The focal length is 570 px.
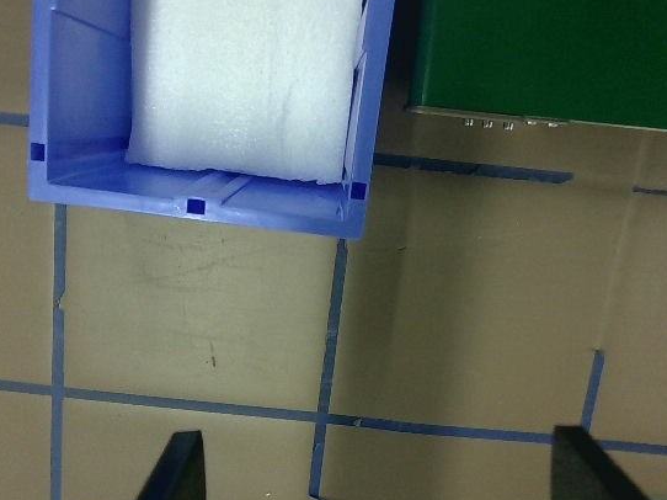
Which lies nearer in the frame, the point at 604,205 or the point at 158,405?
the point at 604,205

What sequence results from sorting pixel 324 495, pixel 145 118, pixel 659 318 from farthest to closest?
1. pixel 324 495
2. pixel 659 318
3. pixel 145 118

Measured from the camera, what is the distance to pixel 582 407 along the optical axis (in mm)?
519

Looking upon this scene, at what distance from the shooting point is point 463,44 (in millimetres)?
378

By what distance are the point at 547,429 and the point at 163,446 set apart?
35.1cm

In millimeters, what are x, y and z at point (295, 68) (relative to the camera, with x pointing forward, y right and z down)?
(420, -28, -135)

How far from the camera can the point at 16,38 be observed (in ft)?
1.45

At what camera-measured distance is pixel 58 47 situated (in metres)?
0.33

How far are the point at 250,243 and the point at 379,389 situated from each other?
0.17 m

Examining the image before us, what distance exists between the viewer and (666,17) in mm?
374

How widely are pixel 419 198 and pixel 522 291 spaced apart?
0.12 metres

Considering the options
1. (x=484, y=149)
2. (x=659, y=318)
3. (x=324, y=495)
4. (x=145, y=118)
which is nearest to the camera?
(x=145, y=118)

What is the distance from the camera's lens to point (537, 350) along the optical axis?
1.659 feet

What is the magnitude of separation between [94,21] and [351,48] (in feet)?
0.58

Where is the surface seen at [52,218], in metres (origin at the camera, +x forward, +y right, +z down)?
(0.474, -0.235, -0.026)

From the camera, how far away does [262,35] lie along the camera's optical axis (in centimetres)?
41.5

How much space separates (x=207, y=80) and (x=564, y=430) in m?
0.36

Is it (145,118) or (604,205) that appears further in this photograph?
(604,205)

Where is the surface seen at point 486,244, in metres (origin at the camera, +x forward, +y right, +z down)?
(0.482, 0.130, -0.005)

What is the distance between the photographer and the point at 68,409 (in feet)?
1.69

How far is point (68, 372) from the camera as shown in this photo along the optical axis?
507 mm

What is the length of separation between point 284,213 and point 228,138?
119 millimetres
